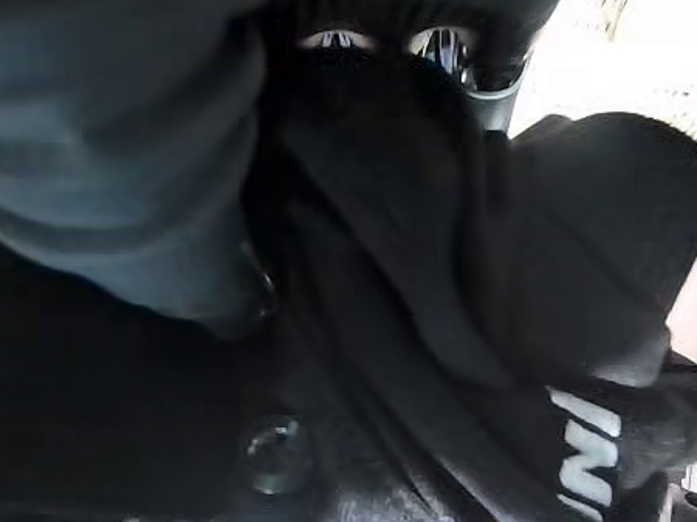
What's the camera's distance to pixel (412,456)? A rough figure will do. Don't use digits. Eight centimetres.
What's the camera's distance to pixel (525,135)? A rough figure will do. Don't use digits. Nine centimetres.
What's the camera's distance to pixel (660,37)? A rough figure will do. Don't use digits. Forty-two centimetres.
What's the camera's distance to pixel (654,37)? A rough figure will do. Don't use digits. Forty-two centimetres.
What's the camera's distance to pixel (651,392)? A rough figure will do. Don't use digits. Nine centimetres.
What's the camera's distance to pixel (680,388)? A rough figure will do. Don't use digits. Nine centimetres.
